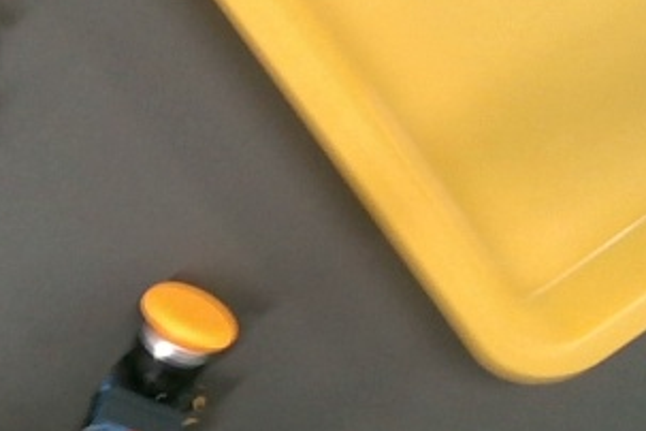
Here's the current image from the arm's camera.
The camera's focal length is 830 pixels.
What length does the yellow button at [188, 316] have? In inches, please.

1.5 in

